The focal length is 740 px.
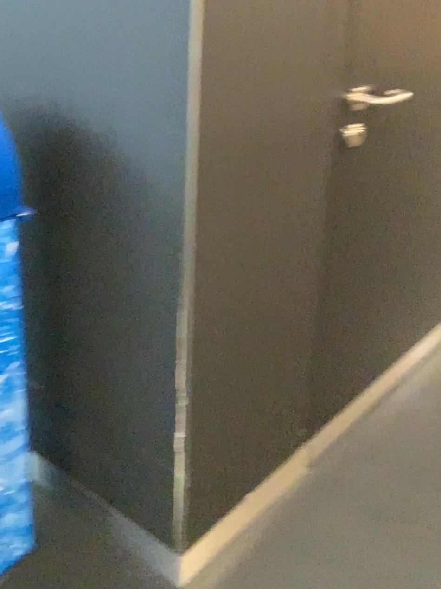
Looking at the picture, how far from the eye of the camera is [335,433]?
7.16 feet

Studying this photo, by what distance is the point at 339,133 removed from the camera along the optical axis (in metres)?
1.65

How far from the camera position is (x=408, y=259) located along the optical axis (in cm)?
220

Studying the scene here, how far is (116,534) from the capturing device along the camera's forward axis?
1829 millimetres

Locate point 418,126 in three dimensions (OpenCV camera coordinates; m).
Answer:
(0.53, -0.45, 1.98)

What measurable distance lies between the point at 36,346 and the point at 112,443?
303 mm

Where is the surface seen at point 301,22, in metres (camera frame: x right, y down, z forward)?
(0.16, -0.52, 1.39)

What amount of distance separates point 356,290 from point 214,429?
0.61 meters

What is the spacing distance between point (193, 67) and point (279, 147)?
336mm

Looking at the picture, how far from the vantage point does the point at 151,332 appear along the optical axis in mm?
1500

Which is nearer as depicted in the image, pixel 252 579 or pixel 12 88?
pixel 12 88

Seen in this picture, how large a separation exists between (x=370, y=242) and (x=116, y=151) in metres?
0.84

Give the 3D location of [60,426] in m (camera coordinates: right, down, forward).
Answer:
(-0.39, 0.32, 1.83)

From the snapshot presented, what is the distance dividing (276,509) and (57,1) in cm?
132

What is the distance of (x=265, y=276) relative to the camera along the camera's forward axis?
1589mm

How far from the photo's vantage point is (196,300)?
1409 mm

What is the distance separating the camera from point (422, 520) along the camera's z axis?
76.3 inches

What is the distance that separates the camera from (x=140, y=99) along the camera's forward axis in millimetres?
1301

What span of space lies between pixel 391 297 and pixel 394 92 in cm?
64
